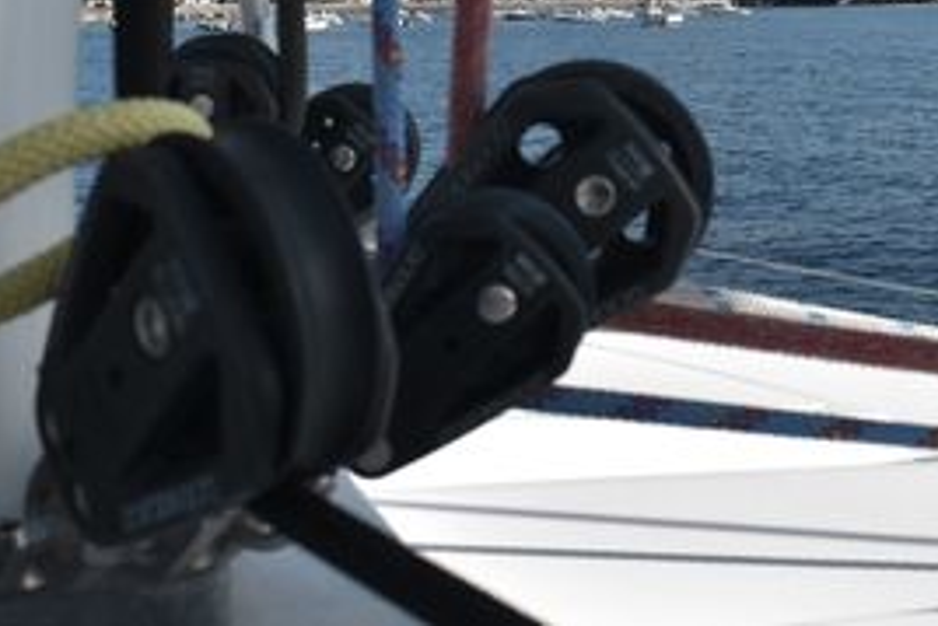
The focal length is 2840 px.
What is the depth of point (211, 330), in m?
0.643
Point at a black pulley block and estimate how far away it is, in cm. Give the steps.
Pixel: (211, 333)
Edge pixels: (124, 540), (288, 134)
Apparent span = sqrt((288 - 124)^2 + (540 - 134)^2) = 438 px
Physical span ≈ 10.0 cm
Depth = focal length * physical span / apparent span = 2840 * 10.0 / 438 = 64.8 cm
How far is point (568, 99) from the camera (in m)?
0.696
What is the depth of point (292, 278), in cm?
64.1
